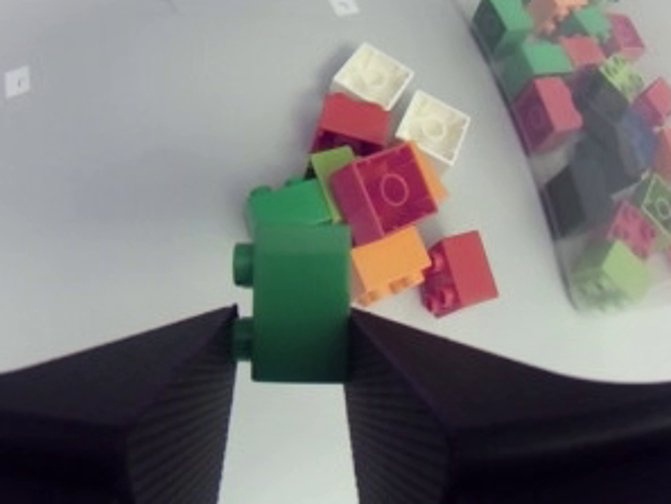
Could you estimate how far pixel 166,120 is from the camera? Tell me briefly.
Maybe 24.4 cm.
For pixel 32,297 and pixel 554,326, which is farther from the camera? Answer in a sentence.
Pixel 554,326 is deeper.
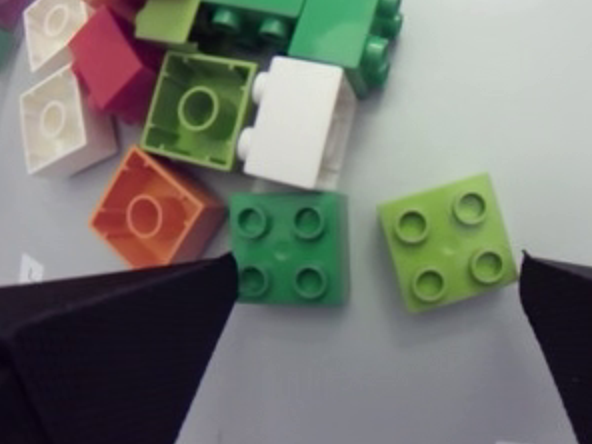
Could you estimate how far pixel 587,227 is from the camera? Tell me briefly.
Maybe 12.1 cm.
